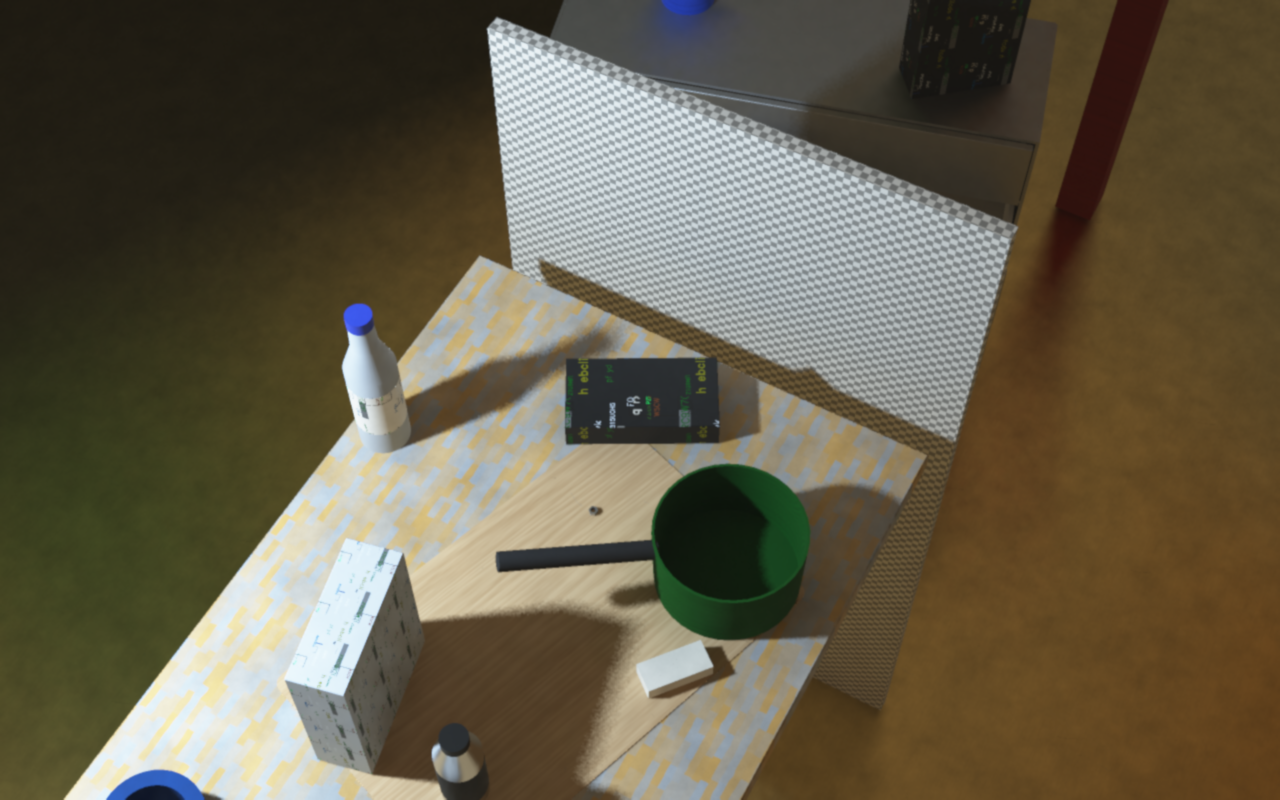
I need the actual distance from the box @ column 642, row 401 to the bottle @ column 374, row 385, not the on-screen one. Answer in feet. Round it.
1

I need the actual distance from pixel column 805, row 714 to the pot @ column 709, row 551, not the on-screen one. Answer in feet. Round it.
3

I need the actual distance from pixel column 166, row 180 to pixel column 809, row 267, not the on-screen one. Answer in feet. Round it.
6

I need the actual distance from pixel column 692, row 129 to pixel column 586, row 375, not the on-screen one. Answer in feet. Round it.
1

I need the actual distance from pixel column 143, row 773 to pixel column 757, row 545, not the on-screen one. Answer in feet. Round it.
2

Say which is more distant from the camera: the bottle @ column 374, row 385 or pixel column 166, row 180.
pixel column 166, row 180

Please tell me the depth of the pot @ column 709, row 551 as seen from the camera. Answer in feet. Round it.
6

